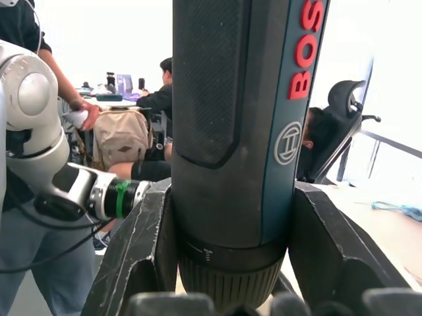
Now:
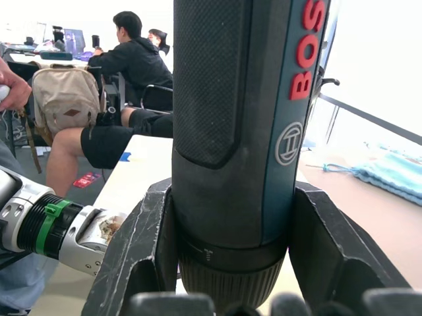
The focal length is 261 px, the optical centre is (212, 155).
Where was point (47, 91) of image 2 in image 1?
[106, 131]
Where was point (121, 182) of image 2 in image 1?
hidden
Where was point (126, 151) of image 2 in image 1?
hidden
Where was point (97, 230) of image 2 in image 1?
hidden
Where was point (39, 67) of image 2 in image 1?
[100, 110]
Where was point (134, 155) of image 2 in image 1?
hidden
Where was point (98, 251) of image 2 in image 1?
hidden
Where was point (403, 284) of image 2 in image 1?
on the gripper
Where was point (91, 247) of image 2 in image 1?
hidden
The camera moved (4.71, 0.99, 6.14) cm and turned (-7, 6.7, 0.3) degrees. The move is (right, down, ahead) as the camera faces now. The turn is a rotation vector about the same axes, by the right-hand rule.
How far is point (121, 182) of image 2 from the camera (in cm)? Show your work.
Same point in image 1: hidden, so can't triangulate
Estimated depth ≈ 43.5 cm
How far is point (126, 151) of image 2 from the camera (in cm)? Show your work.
Same point in image 1: hidden, so can't triangulate
Estimated depth ≈ 54.7 cm
